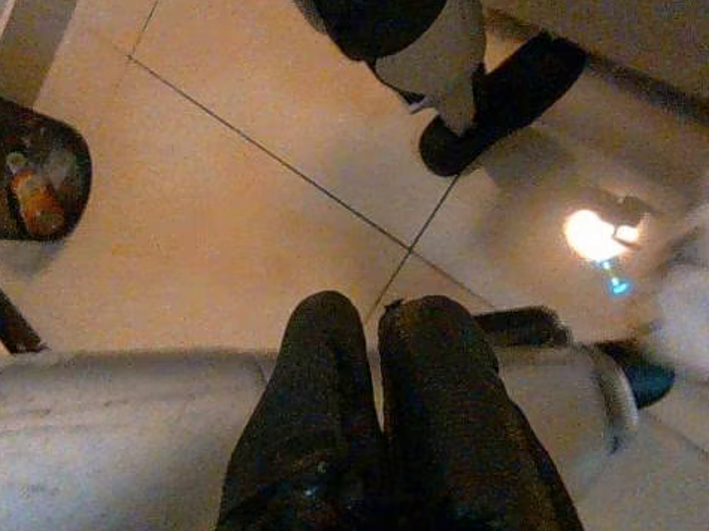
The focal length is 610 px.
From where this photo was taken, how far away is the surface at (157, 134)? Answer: 87.5 centimeters.
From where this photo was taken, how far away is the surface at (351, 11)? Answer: 33.3 centimeters.
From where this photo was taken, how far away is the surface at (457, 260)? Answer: 68.9 centimeters.
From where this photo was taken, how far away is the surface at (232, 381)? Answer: 12.5 centimeters.
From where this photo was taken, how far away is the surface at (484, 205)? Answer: 67.9 centimeters.
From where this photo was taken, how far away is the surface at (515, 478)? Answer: 6.0 centimeters.
